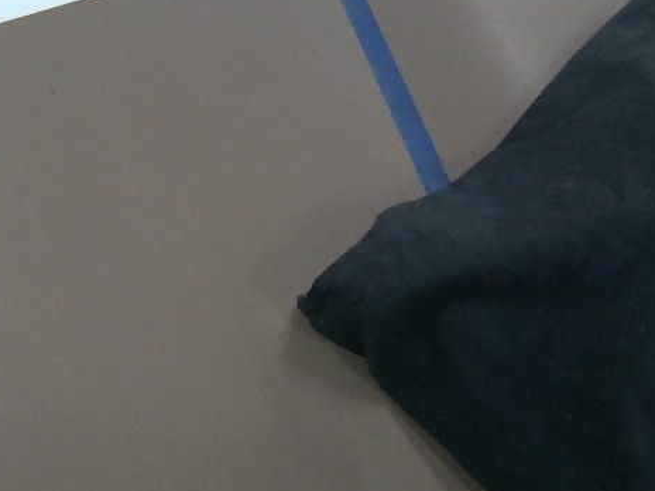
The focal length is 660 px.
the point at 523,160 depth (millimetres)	231
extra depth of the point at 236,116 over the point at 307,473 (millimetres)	42
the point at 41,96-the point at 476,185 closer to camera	point at 476,185
